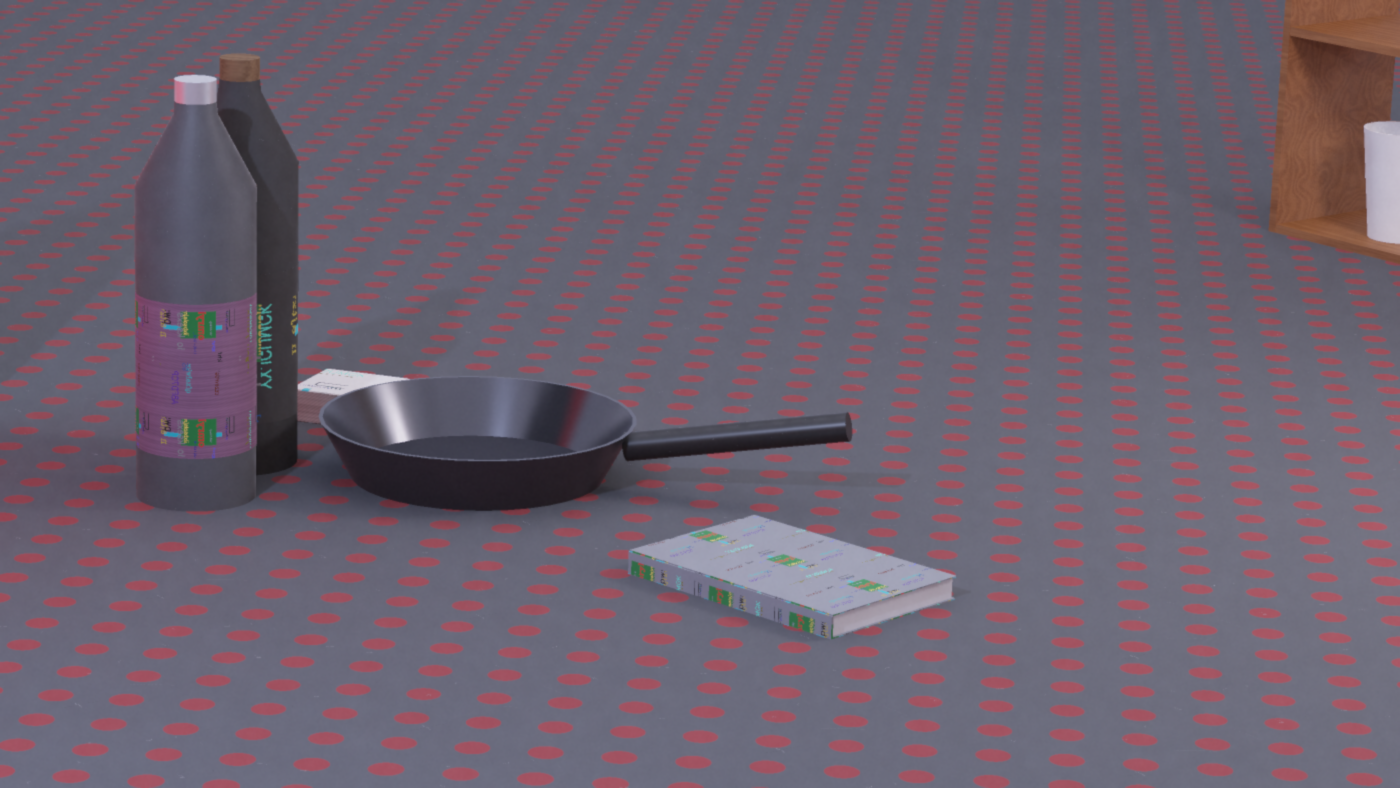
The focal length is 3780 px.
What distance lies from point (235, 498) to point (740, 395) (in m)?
0.518

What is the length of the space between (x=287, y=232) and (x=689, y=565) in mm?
436

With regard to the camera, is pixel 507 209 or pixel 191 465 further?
pixel 507 209

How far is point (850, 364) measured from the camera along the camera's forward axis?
126.93 inches

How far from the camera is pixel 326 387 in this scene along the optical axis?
2.994m

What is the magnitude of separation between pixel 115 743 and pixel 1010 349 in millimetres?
1210

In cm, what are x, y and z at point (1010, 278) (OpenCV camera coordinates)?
(29.2, -10.9, 355.4)

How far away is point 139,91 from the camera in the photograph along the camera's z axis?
431.7 centimetres

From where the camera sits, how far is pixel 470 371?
316.0cm

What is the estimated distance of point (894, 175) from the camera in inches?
157.41

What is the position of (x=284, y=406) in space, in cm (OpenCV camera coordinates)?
(-31.3, 0.9, 284.8)

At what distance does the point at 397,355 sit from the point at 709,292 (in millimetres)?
374

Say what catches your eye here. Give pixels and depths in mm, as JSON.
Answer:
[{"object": "book", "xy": [792, 576], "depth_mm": 2592}, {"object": "bottle", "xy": [195, 312], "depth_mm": 2712}]

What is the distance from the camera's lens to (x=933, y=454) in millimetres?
2961

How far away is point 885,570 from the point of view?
102.82 inches

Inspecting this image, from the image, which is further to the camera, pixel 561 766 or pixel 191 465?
pixel 191 465

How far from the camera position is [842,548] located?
2658 millimetres

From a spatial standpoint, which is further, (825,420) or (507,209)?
(507,209)
